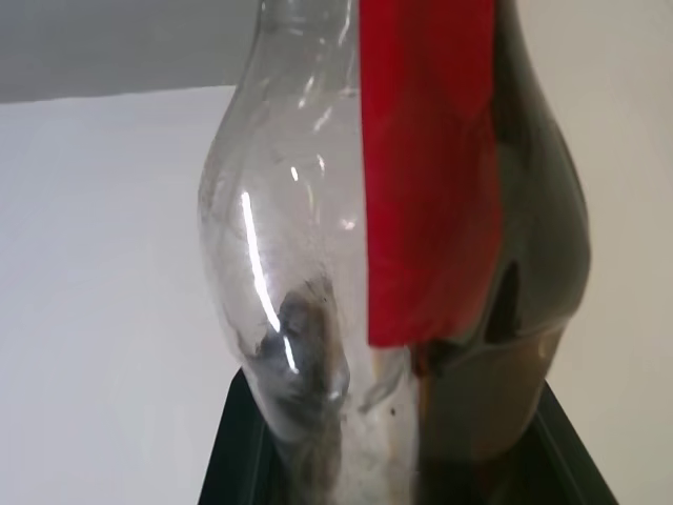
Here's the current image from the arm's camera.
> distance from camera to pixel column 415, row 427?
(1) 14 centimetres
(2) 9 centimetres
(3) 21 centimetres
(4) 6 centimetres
(4)
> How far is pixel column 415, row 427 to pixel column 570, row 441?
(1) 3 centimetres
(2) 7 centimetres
(1)
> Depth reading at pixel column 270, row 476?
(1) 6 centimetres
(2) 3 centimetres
(1)
